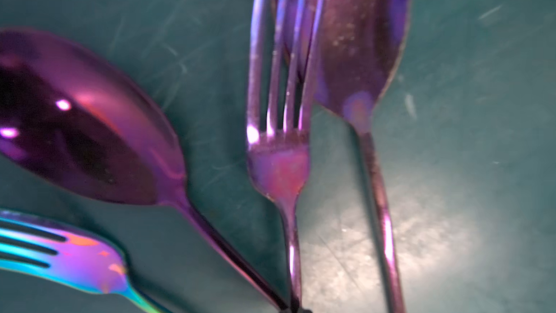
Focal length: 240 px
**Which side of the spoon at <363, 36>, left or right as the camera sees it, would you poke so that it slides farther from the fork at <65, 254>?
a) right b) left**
b)

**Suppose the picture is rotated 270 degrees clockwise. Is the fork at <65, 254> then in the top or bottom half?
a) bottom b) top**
a)

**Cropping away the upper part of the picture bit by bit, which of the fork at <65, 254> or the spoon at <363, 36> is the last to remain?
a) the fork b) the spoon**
a)

